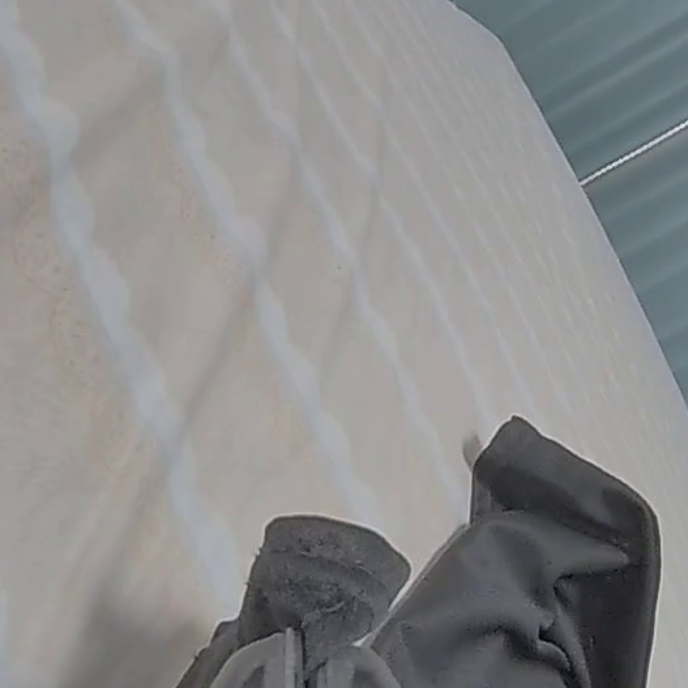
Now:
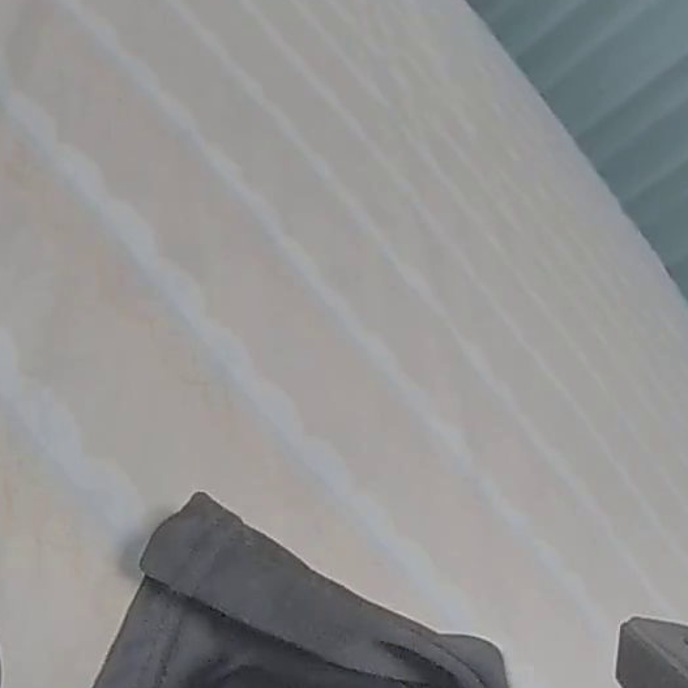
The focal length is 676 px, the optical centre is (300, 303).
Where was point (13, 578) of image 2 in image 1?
[396, 462]
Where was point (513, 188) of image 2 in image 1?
[611, 363]
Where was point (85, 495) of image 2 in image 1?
[421, 436]
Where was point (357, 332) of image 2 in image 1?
[528, 414]
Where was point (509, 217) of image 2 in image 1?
[608, 382]
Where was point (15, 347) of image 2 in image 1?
[392, 345]
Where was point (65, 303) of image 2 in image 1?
[409, 332]
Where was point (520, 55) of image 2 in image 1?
[615, 262]
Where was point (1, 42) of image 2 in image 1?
[368, 167]
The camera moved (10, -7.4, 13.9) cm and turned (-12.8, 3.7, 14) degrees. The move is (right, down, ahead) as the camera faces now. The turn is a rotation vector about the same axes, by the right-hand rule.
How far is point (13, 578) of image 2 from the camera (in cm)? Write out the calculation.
In image 1: (396, 462)
Lens distortion: too large to triangulate
Depth ~ 15.1 cm
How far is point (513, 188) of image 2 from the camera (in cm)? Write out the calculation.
In image 1: (611, 363)
Lens distortion: too large to triangulate
Depth ~ 62.0 cm
